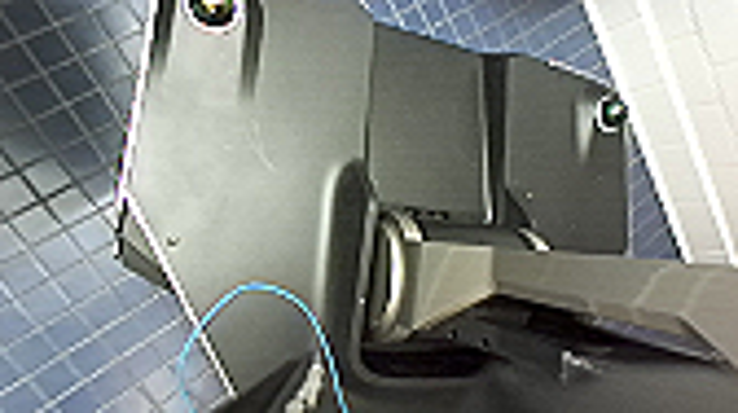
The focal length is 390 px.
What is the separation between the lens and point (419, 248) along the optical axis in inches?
12.60

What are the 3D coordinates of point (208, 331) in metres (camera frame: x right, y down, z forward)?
(-0.141, 0.104, 0.357)

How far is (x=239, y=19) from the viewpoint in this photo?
38.5 centimetres

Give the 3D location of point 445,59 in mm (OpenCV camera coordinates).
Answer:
(112, -215, 535)

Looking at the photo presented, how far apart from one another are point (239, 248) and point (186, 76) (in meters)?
0.169

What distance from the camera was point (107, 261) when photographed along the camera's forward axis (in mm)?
611

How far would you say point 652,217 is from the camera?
3.187ft

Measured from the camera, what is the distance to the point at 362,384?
401 mm

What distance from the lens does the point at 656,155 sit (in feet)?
3.173

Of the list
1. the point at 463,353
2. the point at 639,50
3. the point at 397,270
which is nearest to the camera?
the point at 397,270

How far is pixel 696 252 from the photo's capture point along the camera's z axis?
0.990 metres

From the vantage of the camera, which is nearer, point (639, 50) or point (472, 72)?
point (472, 72)

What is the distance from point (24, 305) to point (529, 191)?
73.4 cm

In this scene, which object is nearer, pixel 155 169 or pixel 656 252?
pixel 155 169

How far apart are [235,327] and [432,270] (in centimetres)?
19.3

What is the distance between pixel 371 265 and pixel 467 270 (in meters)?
0.131

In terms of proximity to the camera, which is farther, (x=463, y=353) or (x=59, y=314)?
(x=59, y=314)

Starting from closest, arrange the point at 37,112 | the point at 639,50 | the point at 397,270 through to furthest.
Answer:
the point at 397,270
the point at 37,112
the point at 639,50

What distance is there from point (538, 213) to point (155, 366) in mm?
627

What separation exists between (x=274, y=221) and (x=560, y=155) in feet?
1.271

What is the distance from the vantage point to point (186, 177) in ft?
1.192

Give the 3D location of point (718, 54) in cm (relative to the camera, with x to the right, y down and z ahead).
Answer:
(71.0, -32.6, 78.3)

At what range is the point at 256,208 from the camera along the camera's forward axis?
38.2 centimetres
